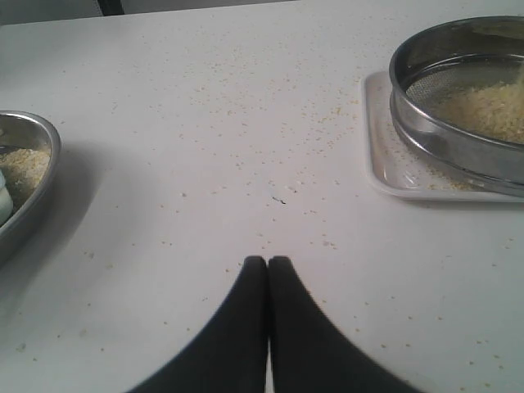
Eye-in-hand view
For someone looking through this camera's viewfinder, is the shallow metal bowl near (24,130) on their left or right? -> left
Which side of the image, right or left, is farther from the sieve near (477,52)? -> left
